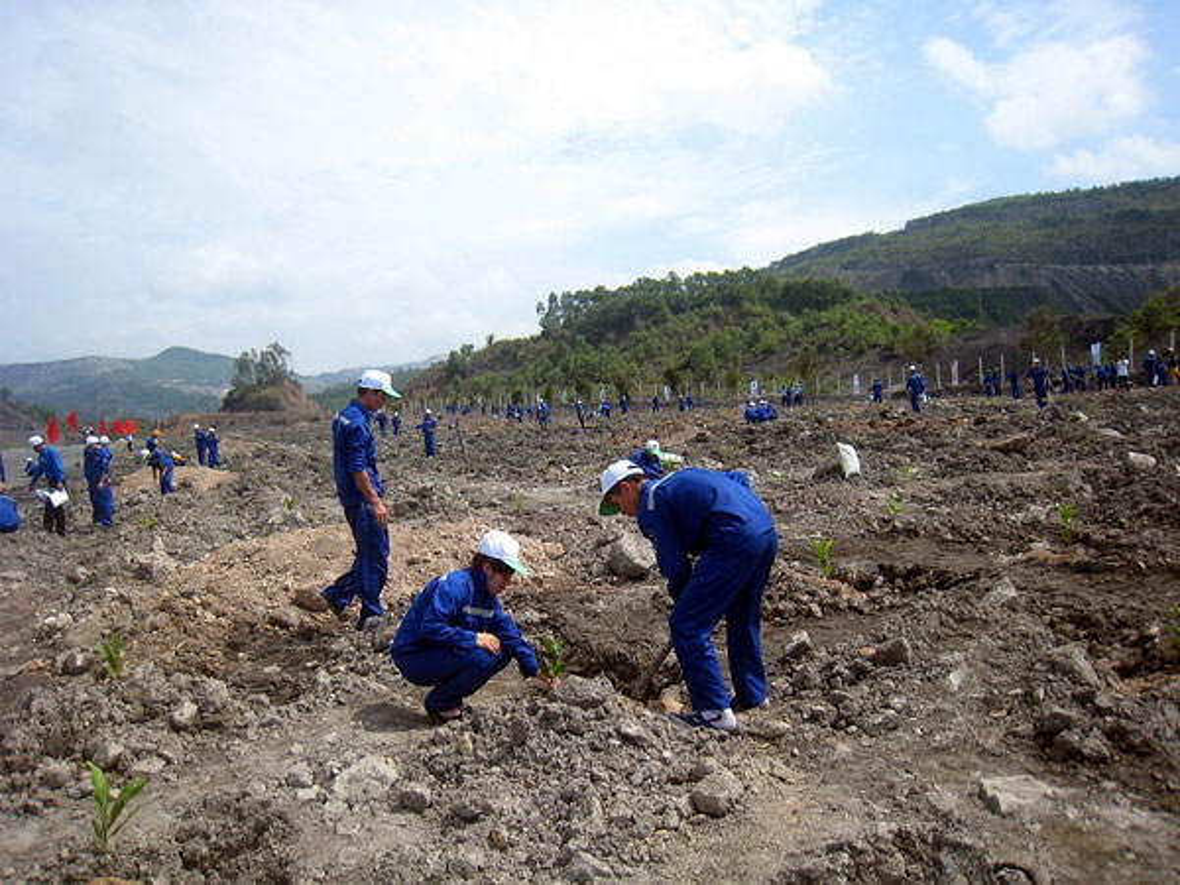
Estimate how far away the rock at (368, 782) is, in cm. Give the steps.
Edges: (338, 798), (393, 762)
Actual size ≈ 30.3 cm
Size in pixels = √((393 - 338)² + (798 - 762)²) = 66 px
Focal length ≈ 810 px
Depth = focal length × actual size / size in pixels = 810 × 30.3 / 66 = 371.9 cm
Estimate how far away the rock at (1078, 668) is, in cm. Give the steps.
Edges: (1048, 652), (1101, 686)
Actual size ≈ 29.2 cm
Size in pixels = √((1101 - 1048)² + (686 - 652)²) = 63 px
Depth = focal length × actual size / size in pixels = 810 × 29.2 / 63 = 375.4 cm
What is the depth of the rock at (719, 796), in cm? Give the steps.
Edges: (689, 793), (743, 793)
Actual size ≈ 21.2 cm
Size in pixels = 743 - 689 = 54 px
Depth = focal length × actual size / size in pixels = 810 × 21.2 / 54 = 318.0 cm
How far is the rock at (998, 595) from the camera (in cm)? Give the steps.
Edges: (983, 605), (1015, 585)
Actual size ≈ 24.0 cm
Size in pixels = √((1015 - 983)² + (605 - 585)²) = 38 px
Depth = focal length × actual size / size in pixels = 810 × 24.0 / 38 = 511.6 cm
